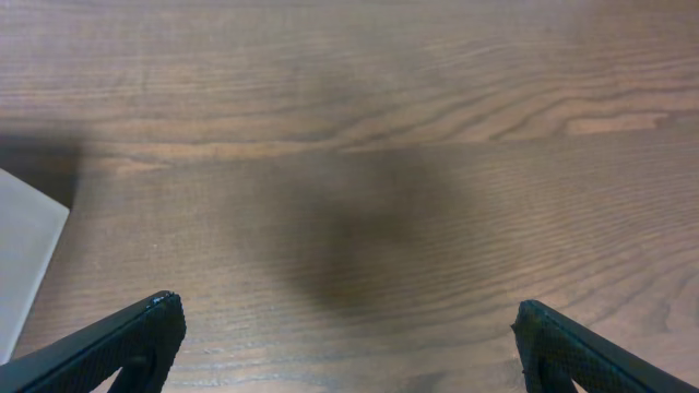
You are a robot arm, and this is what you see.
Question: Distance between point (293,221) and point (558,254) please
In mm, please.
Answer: approximately 217 millimeters

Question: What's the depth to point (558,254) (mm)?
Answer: approximately 287 millimeters

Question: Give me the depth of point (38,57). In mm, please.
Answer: approximately 328 millimeters

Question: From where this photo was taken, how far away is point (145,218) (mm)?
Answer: approximately 272 millimeters

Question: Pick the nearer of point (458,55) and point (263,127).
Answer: point (263,127)

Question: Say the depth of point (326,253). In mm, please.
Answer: approximately 272 millimeters

